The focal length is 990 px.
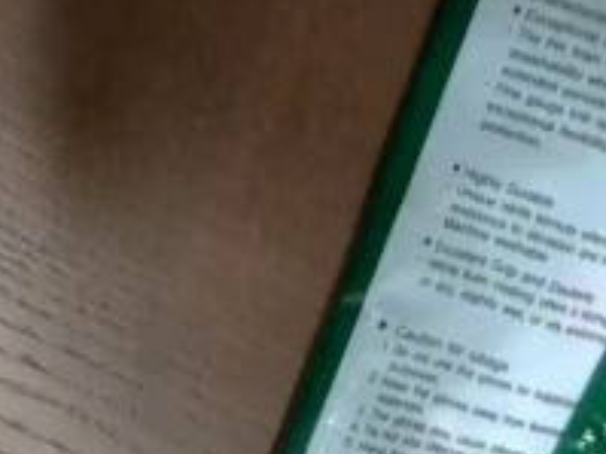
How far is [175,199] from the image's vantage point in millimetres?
196

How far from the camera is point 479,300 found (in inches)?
7.87

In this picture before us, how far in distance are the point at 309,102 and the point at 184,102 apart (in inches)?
0.97

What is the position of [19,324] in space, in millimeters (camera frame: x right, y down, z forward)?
(-58, 20, 195)

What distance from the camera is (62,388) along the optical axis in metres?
0.200

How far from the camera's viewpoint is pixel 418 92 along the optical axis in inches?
7.62

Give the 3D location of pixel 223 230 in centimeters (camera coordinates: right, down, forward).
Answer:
(-1.7, 0.1, 19.9)

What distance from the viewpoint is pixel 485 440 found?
20.6 centimetres

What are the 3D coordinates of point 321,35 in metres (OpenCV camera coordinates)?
(0.003, -0.037, 0.195)

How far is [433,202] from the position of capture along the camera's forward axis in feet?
0.641

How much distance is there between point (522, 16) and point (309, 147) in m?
0.047

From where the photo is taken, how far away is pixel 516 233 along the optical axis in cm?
19.8

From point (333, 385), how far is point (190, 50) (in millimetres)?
72

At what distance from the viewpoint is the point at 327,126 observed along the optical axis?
19.9 centimetres

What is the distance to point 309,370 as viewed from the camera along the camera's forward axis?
0.683 feet
